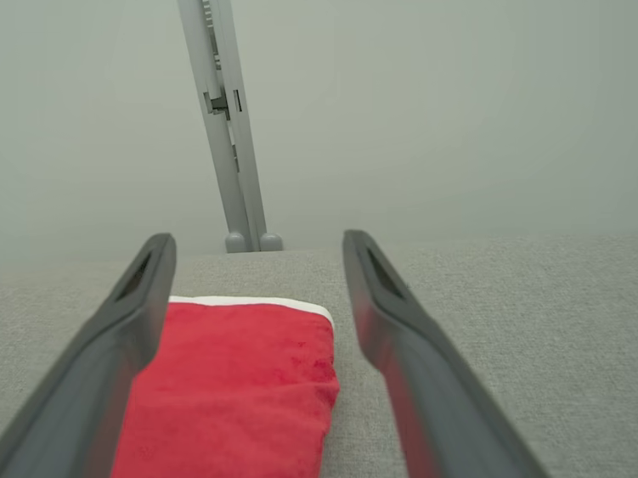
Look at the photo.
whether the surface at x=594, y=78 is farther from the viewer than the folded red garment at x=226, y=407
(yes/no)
yes
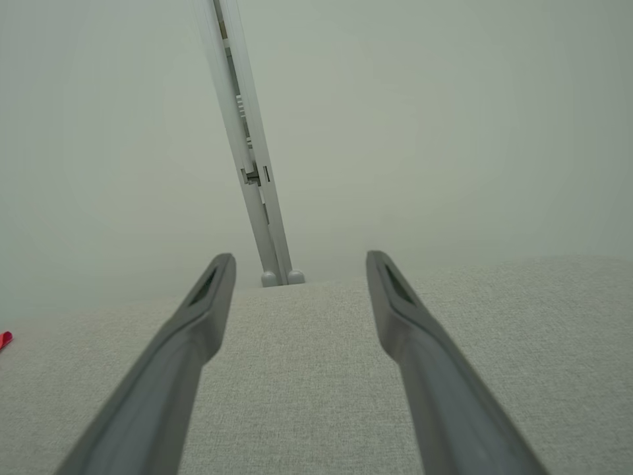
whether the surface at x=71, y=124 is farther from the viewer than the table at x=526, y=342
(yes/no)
yes
